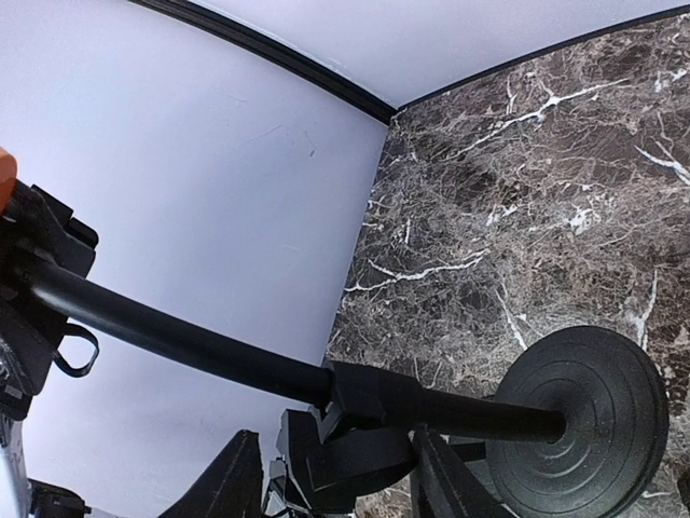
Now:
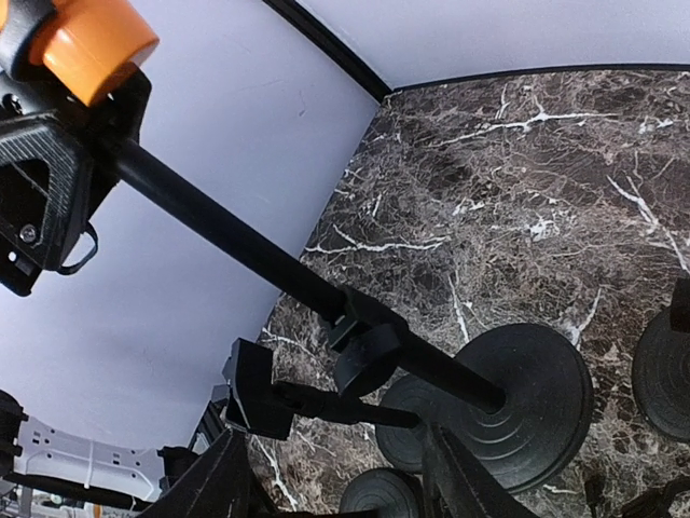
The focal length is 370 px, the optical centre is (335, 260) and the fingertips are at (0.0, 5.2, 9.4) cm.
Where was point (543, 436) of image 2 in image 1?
[616, 460]
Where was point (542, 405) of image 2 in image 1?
[608, 425]
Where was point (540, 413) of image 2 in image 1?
[608, 435]
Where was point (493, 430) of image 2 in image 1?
[557, 461]
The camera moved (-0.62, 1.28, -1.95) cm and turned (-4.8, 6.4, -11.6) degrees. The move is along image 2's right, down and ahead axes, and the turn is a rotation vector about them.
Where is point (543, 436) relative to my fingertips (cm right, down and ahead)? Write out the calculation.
Same point in image 1: (616, 460)
Lens distortion: too large to triangulate
Depth by eye ≈ 16.6 cm
Right of the camera ≈ 11.6 cm
Down from the camera ≈ 9.8 cm
Offset = (right, down, depth) − fingertips = (11.6, 9.8, 16.6) − (0.0, 5.2, 9.4) = (11.6, 4.6, 7.2) cm
Would closing now pinch that exact spot? no
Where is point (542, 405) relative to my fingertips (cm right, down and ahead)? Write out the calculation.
Same point in image 1: (608, 425)
Lens distortion: too large to triangulate
Depth by eye ≈ 17.6 cm
Right of the camera ≈ 11.8 cm
Down from the camera ≈ 8.2 cm
Offset = (right, down, depth) − fingertips = (11.8, 8.2, 17.6) − (0.0, 5.2, 9.4) = (11.8, 3.0, 8.2) cm
Would closing now pinch that exact spot? no
